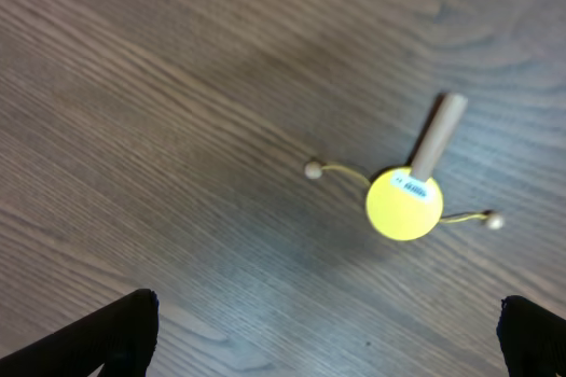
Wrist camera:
The yellow toy sits 0.147 metres from the gripper's fingertips.
